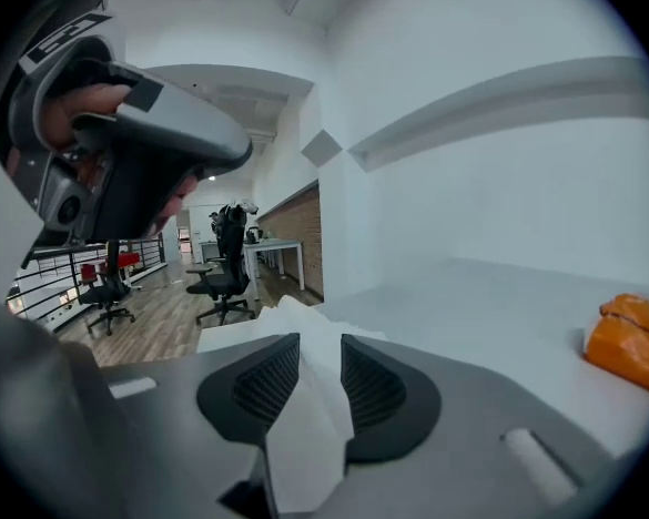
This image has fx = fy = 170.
[request] What's the camera depth reading for the spot at pixel (x=249, y=315) (centimetres)?
[reply] Close to 175cm.
[request] What's the camera depth reading for the spot at pixel (x=453, y=203) (centimetres)?
[reply] Close to 68cm.
[request] What's the camera depth reading for the spot at pixel (x=442, y=153) (centimetres)?
[reply] Close to 65cm.
[request] What's the camera depth reading for the spot at pixel (x=173, y=278) (centimetres)?
[reply] Close to 305cm.
